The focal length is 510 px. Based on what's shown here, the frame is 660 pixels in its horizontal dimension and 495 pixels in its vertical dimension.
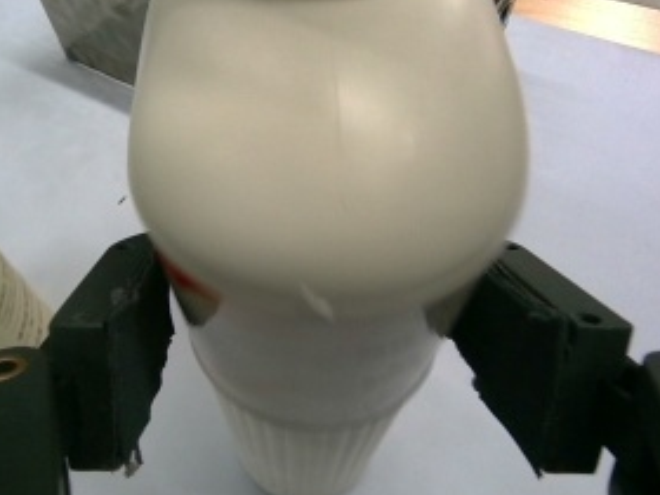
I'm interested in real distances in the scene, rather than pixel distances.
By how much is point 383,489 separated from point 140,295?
0.159 m

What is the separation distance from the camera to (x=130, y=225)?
0.262 metres

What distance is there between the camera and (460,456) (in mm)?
211

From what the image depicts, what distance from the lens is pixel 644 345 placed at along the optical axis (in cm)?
24.2

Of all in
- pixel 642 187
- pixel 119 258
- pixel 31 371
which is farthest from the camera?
pixel 642 187

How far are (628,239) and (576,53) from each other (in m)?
0.150

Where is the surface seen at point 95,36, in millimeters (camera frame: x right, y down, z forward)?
(-145, -131, 299)

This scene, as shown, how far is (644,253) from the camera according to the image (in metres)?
0.270

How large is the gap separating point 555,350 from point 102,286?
6.6cm

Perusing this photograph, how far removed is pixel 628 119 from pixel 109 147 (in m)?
0.308

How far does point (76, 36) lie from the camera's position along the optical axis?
309 mm

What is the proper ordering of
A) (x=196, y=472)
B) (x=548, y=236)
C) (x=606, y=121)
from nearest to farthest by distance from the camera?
(x=196, y=472) < (x=548, y=236) < (x=606, y=121)

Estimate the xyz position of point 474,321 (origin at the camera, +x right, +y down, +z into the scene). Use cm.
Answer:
(2.5, 1.3, 9.5)

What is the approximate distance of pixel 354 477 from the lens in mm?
186

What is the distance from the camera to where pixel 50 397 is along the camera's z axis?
0.058m

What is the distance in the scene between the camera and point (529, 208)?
281mm

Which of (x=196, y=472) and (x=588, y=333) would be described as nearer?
(x=588, y=333)

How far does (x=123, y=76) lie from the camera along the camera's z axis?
319 millimetres

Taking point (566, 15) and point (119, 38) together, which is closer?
point (119, 38)

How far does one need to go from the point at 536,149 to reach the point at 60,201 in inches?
10.63

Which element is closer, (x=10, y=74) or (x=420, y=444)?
(x=420, y=444)

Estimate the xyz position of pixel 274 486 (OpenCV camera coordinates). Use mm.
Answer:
(-20, 84, 181)
